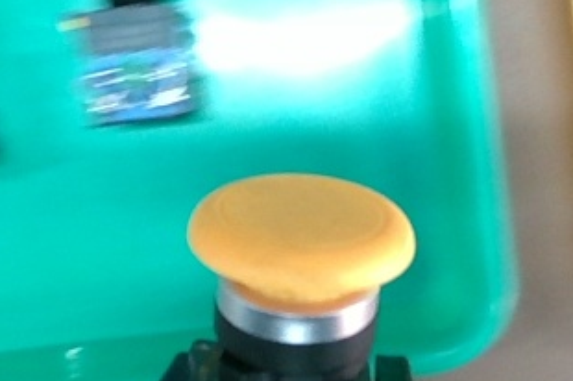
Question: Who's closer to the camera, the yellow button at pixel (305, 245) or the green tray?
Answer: the yellow button

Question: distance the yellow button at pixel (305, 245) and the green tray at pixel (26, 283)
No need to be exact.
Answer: approx. 196mm

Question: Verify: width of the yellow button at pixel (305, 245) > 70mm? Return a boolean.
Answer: false

